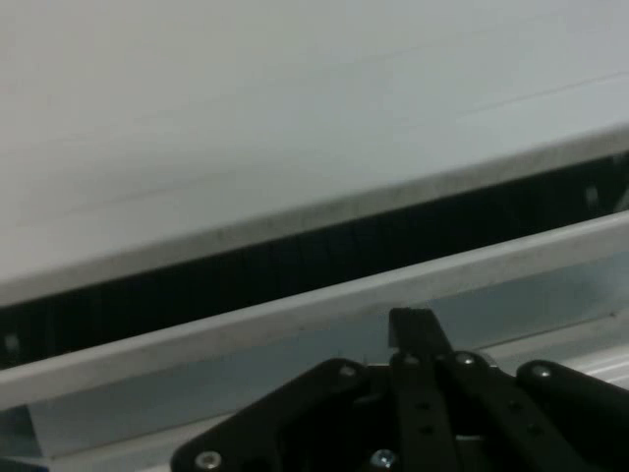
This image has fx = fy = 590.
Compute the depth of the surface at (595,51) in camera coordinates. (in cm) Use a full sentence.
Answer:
The surface at (595,51) is at a depth of 22.7cm.
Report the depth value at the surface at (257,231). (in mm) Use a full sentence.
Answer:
The camera is separated from the surface at (257,231) by 213mm.
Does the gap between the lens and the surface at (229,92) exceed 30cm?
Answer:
No
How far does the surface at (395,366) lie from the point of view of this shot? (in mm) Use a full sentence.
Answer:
From the viewpoint of this photo, the surface at (395,366) is 132mm away.
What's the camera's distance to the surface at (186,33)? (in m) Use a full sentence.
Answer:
The z-distance from the camera to the surface at (186,33) is 0.254m.
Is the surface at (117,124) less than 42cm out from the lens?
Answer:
Yes
